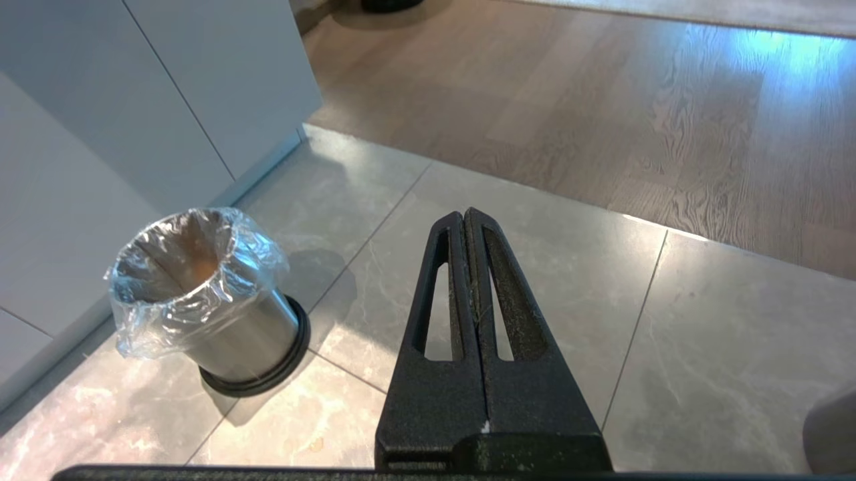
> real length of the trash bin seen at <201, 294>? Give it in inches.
Roughly 13.6 in.
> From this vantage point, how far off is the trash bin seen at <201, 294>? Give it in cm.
About 60.2 cm from the camera.
